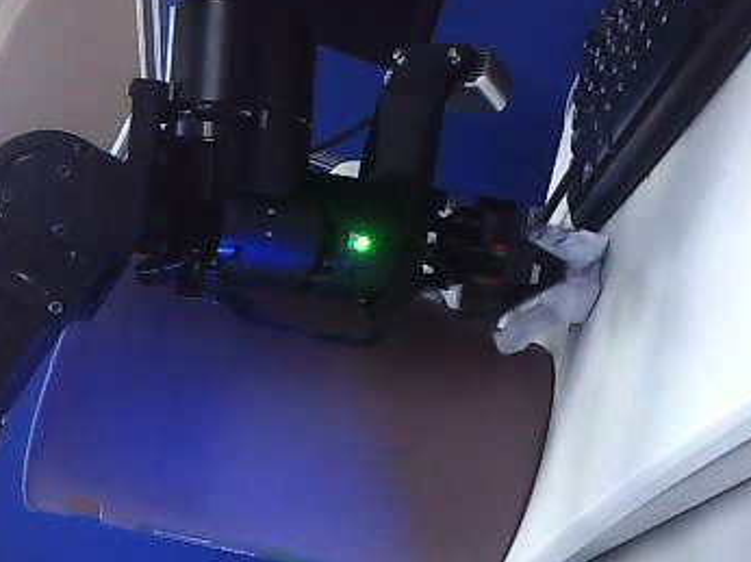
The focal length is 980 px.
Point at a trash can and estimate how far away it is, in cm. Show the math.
Pixel: (287, 432)
Edges: (53, 368), (535, 472)
Apparent size = √((535 − 53)² + (472 − 368)²) = 493 px
True size ≈ 25.2 cm
Distance from the camera = focal length × true size ÷ apparent size = 980 × 25.2 ÷ 493 = 50.1 cm
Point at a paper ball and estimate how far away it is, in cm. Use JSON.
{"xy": [556, 289], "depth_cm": 52.6}
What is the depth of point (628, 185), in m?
0.54
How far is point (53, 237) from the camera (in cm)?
39.1
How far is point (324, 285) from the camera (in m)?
0.45
